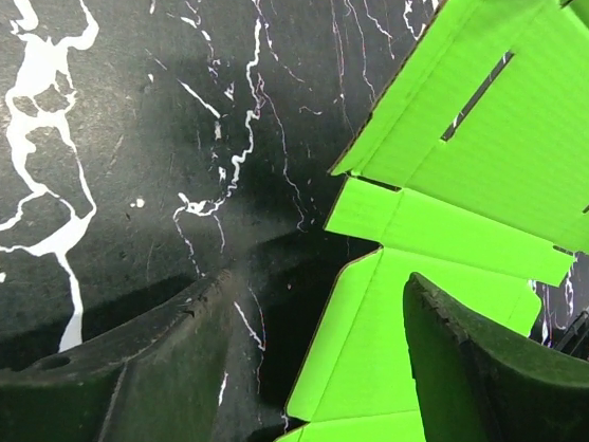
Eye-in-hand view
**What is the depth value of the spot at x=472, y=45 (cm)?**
13

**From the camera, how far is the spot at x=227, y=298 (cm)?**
14

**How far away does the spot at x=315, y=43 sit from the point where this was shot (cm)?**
19

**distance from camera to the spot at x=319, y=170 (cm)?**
20

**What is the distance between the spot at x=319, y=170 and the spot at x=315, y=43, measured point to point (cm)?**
5

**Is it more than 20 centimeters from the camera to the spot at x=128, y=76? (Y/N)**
N.

